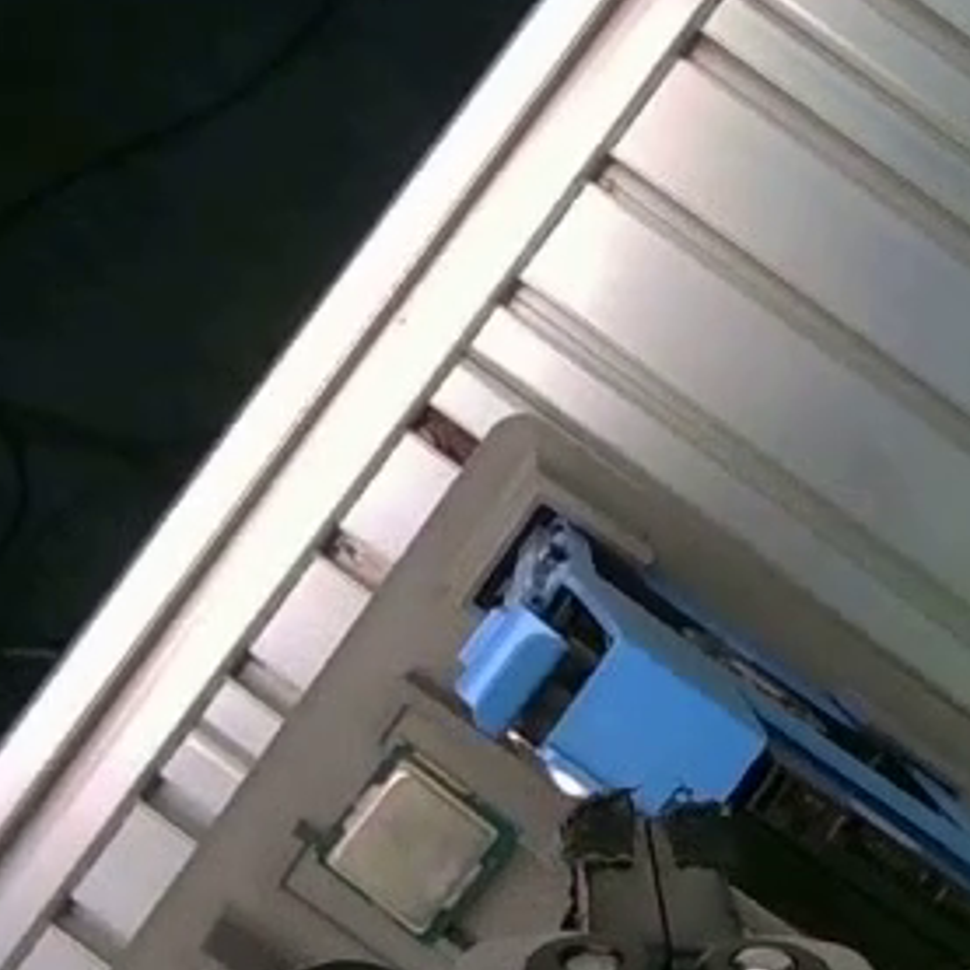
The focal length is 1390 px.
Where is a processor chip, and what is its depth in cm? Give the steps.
Location: (418, 845)
Edge pixels: (359, 802), (472, 891)
Size in pixels = sqrt((472 - 359)^2 + (891 - 802)^2) = 144 px
Actual size: about 3.5 cm
Distance = focal length * actual size / size in pixels = 1390 * 3.5 / 144 = 33.8 cm
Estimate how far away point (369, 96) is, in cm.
117.7
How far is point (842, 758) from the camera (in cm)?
23.9
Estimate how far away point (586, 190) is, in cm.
35.6
